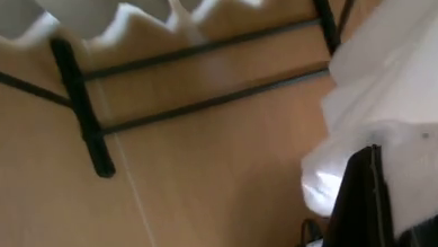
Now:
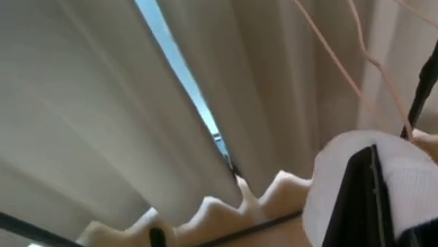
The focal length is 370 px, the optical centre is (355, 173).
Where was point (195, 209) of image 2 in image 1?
[109, 19]
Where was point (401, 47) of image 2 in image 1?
out of view
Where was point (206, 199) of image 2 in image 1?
[122, 6]
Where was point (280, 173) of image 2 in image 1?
out of view
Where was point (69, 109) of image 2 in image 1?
out of view
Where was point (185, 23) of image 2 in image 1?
out of view
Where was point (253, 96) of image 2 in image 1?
out of view
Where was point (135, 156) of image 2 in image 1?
out of view
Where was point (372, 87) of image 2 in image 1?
out of view
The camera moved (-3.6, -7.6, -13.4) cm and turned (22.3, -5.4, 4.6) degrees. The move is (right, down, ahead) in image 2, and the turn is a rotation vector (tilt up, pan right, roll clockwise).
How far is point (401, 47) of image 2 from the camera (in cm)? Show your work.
Match in image 1: out of view, so can't triangulate
Depth ≈ 100.4 cm
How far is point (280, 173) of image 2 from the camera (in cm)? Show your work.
Match in image 1: out of view, so can't triangulate
Depth ≈ 142.2 cm
